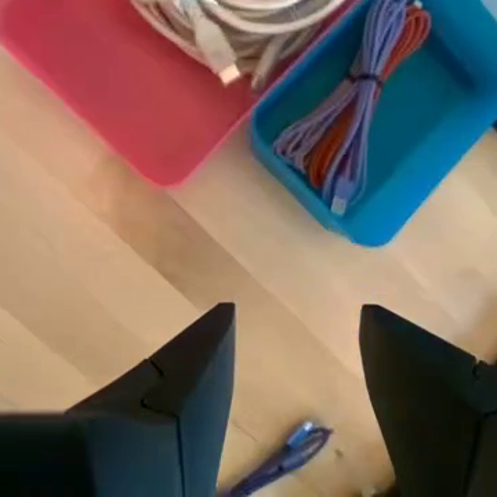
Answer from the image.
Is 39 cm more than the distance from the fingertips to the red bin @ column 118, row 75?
yep
